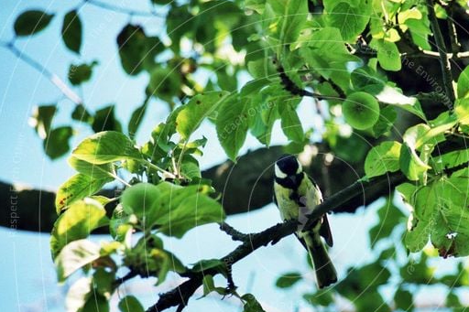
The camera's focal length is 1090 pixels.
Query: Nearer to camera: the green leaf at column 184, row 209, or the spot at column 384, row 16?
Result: the green leaf at column 184, row 209
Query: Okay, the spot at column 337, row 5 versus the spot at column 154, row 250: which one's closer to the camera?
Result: the spot at column 154, row 250
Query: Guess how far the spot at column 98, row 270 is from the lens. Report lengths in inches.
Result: 37.8 inches
